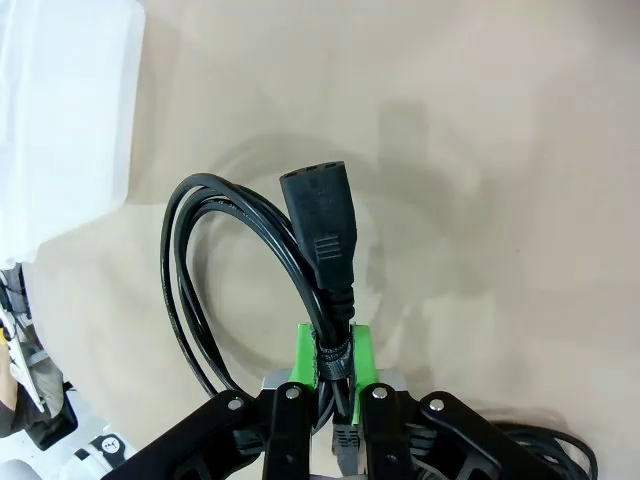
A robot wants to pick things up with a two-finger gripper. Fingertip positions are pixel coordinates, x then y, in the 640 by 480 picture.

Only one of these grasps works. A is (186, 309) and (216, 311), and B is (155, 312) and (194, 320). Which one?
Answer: A

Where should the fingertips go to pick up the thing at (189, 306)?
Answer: [[186, 329], [238, 343]]

